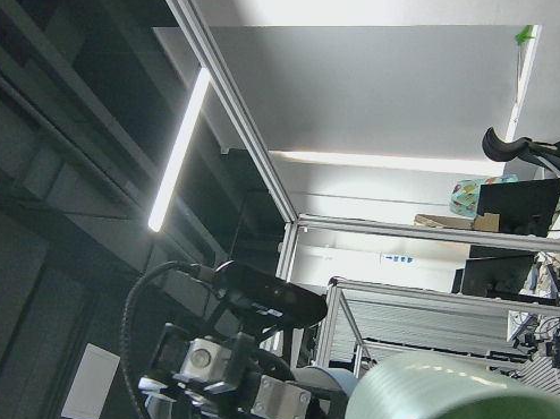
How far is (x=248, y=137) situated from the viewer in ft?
3.65

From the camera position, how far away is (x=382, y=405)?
6.43 inches

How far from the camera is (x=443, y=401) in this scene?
0.15m

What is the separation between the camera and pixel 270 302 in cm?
33.5

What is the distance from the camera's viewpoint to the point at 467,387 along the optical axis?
151mm

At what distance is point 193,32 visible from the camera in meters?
0.92

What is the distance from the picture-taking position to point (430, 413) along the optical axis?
143 millimetres
